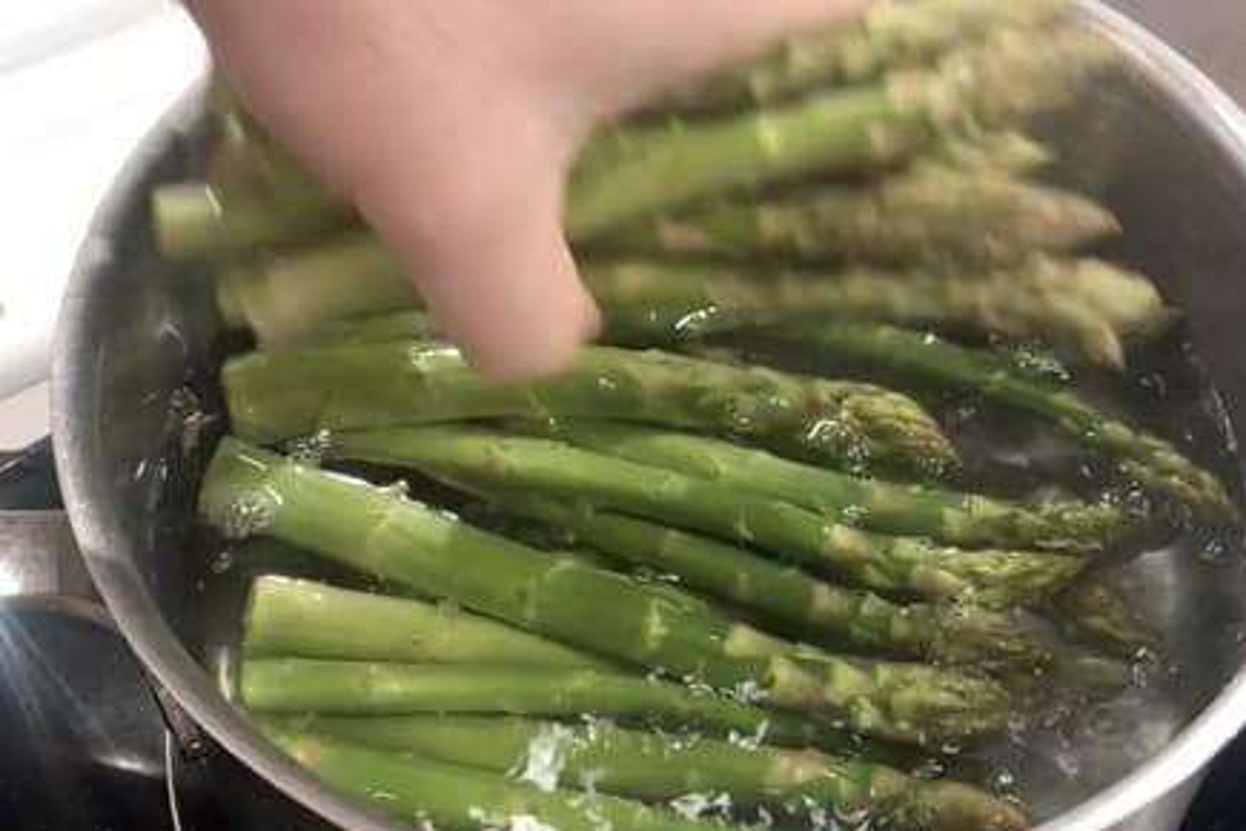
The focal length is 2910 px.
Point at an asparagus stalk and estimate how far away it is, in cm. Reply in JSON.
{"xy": [743, 293], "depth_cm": 45.6}
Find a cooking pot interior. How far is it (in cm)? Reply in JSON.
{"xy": [1193, 388], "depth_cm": 48.9}
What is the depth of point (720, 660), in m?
0.434
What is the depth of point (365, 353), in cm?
45.2
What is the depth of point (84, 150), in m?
0.526
